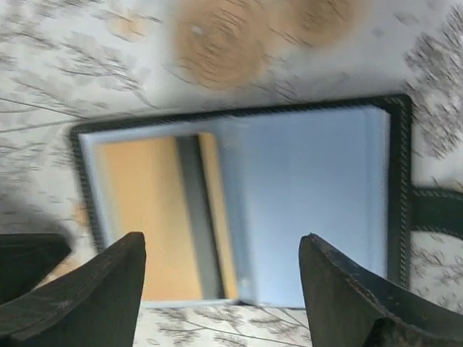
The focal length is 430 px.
### Please report the distance between the fingertips and the tan card at 147,207. (Unit: meters) Return JSON.
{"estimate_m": 0.069}

### Side offset from my fingertips to the smooth pale blue card at 305,187 (meters)? Return JSON. Positive means right.
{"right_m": 0.037}

### how far in front of the tool tip is the smooth pale blue card at 305,187, along the approach
(Unit: meters) Return JSON.
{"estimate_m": 0.042}

